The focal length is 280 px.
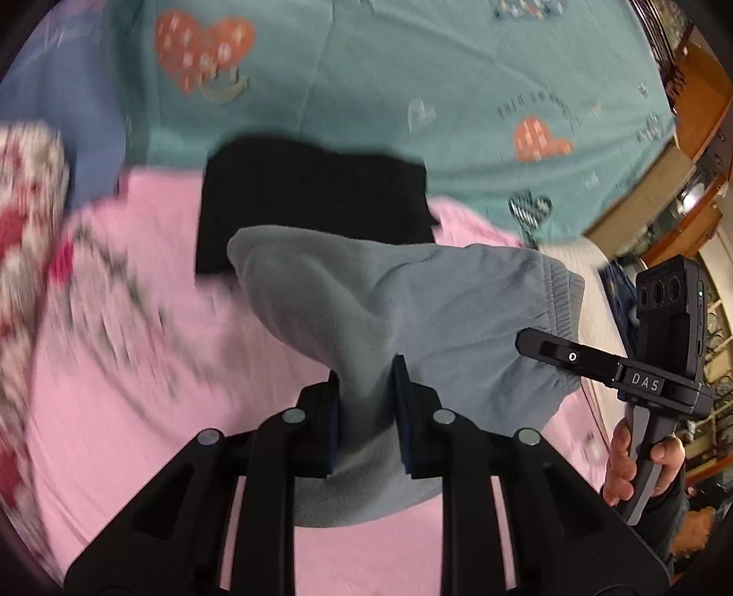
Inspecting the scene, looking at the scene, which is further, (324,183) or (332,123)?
(332,123)

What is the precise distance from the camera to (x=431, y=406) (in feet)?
0.268

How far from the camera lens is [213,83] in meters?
0.254

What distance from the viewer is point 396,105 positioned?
13.35 inches

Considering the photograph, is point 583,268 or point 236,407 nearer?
point 236,407

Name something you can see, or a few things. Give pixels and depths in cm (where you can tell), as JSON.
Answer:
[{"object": "pink floral bedspread", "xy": [138, 436]}, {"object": "teal heart-print quilt", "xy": [412, 83], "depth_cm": 30.8}, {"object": "folded black garment", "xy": [312, 202], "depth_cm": 27.4}]

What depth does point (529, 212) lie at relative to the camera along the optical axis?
0.617m

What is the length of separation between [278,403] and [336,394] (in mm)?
223

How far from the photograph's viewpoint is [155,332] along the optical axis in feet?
0.814

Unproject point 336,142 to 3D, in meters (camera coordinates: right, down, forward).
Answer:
(-0.045, -0.225, 0.384)

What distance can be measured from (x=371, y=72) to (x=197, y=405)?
0.447 m

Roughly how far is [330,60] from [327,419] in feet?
1.235

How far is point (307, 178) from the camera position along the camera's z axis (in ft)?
0.898

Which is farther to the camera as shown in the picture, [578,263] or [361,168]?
[578,263]

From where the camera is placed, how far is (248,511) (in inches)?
1.59

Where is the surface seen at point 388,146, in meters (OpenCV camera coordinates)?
(0.034, -0.228, 0.402)

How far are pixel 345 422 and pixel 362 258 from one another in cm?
7.5

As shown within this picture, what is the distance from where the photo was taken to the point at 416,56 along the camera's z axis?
0.885 ft
